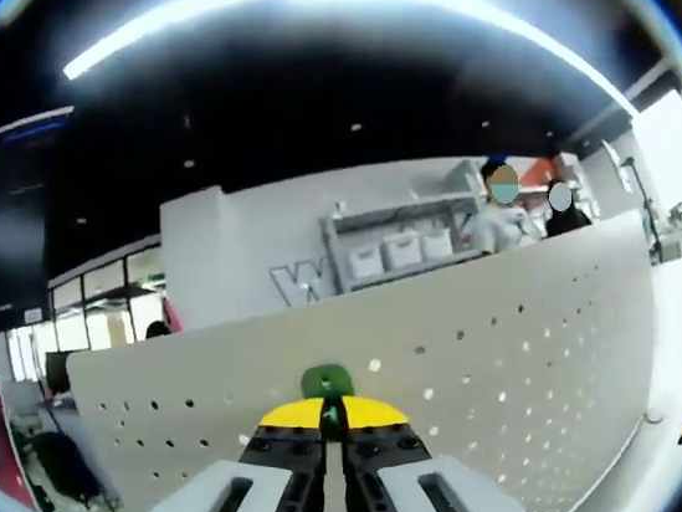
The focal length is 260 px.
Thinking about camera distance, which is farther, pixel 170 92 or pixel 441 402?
pixel 170 92

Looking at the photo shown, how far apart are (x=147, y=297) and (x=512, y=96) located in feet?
16.406

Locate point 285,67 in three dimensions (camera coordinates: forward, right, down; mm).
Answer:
(1534, -382, -1378)

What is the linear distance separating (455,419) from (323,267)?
8.150 ft

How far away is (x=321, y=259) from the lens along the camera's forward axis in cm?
260.7

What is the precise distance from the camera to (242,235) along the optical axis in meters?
2.597

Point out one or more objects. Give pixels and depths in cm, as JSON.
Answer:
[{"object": "white perforated plate", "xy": [522, 380], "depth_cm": 13.0}]

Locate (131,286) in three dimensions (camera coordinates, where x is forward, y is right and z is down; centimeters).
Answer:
(272.9, -283.2, 35.8)

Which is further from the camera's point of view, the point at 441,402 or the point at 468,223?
the point at 468,223

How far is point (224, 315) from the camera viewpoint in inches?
87.04

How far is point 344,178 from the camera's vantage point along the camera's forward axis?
9.169 feet

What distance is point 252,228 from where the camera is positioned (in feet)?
8.602

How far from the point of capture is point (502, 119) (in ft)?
7.902

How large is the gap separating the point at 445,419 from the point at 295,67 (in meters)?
2.092

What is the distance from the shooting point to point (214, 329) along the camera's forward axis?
0.118 meters

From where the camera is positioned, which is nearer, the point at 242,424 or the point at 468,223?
the point at 242,424

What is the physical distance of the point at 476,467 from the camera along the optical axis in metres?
0.116

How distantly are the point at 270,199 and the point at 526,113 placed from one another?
3.287m
